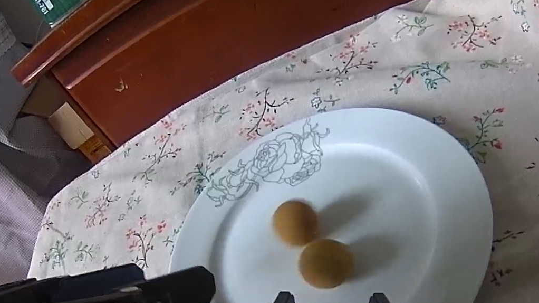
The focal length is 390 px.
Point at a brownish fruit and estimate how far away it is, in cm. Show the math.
Position in the image: (325, 263)
Edges: (298, 263), (354, 263)
Span in the image = 354 − 298 = 56 px
True span ≈ 2.9 cm
Distance = focal length × true span ÷ span in the image = 390 × 2.9 ÷ 56 = 20.2 cm
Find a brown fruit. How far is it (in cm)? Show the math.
Position in the image: (296, 220)
Edges: (272, 222), (317, 222)
Span in the image = 317 − 272 = 45 px
True span ≈ 2.8 cm
Distance = focal length × true span ÷ span in the image = 390 × 2.8 ÷ 45 = 24.3 cm
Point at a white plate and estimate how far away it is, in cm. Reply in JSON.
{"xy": [392, 187], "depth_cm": 23.7}
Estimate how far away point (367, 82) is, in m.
0.303
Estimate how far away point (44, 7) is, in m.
0.263
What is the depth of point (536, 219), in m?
0.191
